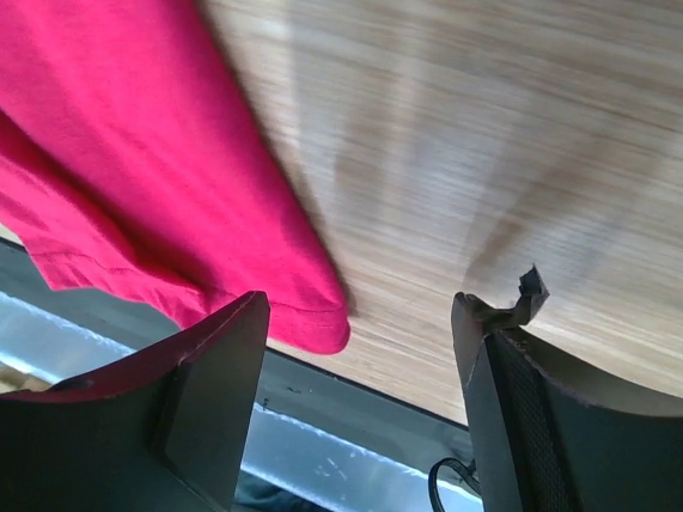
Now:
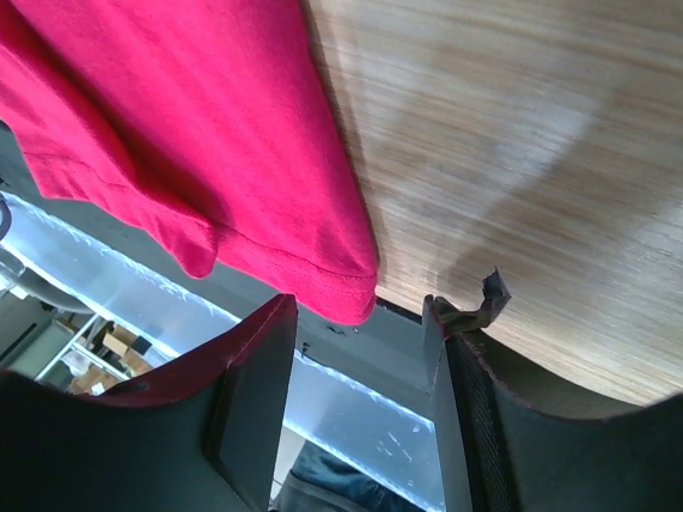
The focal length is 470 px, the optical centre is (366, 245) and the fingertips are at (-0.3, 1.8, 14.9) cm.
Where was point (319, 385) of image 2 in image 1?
[269, 427]
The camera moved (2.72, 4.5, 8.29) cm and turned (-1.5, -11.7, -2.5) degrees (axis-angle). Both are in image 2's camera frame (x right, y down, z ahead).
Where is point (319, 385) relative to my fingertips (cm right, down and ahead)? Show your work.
In image 1: (269, 427)
Lens distortion: small
Corrected for the turn = (269, 427) rotated by (1.5, 11.7, 2.5) degrees = (359, 407)
Parallax in x = 359 - 319 = 40 px
Pixels from centre = 359 - 366 = -7 px
Depth = (focal length * move right - pixels from centre * move ahead) / parallax = (470 * 2.72 - (-7) * 8.29) / 40 = (1278.4 - (-58.03)) / 40 = 1336.43 / 40 = 33.4 cm
Right of the camera = (x - centre x) * depth / focal length = (319 - 366) * 33.4 / 470 = -3.3 cm
Down from the camera = (y - centre y) * depth / focal length = (385 - 245) * 33.4 / 470 = 9.9 cm
From the fingertips = (right, down, depth) - fingertips = (-3.3, 9.9, 33.4) - (-0.3, 1.8, 14.9) = (-3.0, 8.1, 18.5) cm
If I closed now, would that point be between the fingertips? no
